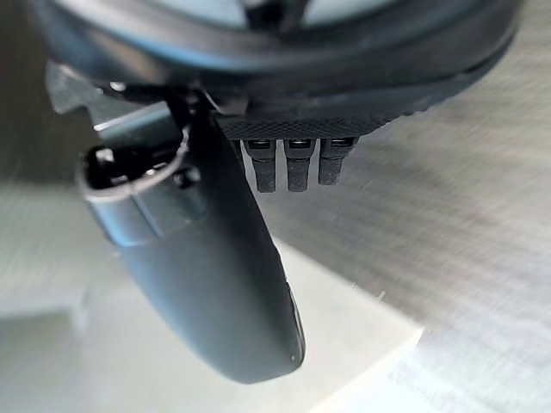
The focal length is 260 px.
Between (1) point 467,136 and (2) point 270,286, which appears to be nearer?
(2) point 270,286

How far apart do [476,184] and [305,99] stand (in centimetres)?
60.9

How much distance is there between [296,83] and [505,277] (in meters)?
0.63

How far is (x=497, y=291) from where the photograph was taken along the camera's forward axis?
49.7 centimetres

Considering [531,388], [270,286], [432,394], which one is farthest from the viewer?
[432,394]

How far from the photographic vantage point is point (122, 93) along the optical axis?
4.6 centimetres

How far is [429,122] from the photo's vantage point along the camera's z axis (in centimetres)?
58.1

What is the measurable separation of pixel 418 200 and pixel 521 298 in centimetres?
25.8

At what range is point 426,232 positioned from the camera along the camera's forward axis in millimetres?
587

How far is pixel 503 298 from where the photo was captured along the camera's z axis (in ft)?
1.61

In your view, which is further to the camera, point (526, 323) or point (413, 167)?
point (413, 167)

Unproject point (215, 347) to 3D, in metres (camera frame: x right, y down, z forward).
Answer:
(-0.016, 0.033, 0.063)

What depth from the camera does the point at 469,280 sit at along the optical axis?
0.53 m

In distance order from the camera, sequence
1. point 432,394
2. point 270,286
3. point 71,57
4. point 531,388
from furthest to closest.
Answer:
point 432,394 → point 531,388 → point 270,286 → point 71,57

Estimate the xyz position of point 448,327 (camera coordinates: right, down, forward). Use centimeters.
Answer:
(35.8, 24.6, 55.5)

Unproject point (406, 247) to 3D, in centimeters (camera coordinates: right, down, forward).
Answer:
(29.9, 8.3, 61.6)

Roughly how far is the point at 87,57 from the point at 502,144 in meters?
0.65

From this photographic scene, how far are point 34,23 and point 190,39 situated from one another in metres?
0.02

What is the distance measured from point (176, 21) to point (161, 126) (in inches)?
0.65

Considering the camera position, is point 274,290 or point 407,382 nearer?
point 274,290

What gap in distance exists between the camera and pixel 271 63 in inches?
1.74

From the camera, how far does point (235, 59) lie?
0.04 metres

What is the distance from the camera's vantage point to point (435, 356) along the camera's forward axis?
1.873 feet
